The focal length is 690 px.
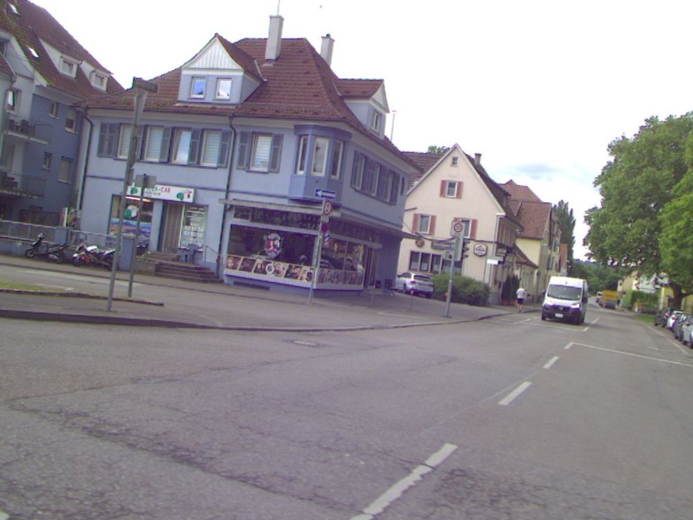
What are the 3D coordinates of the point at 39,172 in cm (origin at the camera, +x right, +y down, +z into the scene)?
(-1710, -464, 3814)

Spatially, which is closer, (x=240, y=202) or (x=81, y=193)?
(x=240, y=202)

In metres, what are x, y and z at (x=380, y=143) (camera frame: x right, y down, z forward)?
(1.62, -5.45, 33.14)

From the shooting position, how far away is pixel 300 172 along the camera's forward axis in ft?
96.3

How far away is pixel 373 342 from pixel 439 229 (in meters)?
35.3

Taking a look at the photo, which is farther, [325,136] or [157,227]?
[157,227]

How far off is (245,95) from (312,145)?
15.5ft

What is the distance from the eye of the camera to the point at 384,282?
3712cm

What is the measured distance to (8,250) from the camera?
2882cm

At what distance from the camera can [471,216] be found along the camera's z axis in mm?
48778

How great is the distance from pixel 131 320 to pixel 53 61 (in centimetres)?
3284

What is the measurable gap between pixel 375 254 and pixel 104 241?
43.8 ft

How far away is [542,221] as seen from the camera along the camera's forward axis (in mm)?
74737

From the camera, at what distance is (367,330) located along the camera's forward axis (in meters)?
17.8

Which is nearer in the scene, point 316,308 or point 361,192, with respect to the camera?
point 316,308

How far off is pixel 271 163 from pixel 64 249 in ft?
30.3

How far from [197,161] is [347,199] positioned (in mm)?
7063

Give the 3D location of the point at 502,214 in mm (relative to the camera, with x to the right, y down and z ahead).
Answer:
(10856, -3052, 48030)

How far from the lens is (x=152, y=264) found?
28.8 metres

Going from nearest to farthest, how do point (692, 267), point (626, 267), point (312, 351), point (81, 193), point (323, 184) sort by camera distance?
point (312, 351)
point (323, 184)
point (81, 193)
point (692, 267)
point (626, 267)

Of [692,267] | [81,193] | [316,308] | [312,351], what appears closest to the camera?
[312,351]

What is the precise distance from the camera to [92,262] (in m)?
27.8

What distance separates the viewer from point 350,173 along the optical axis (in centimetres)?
3096
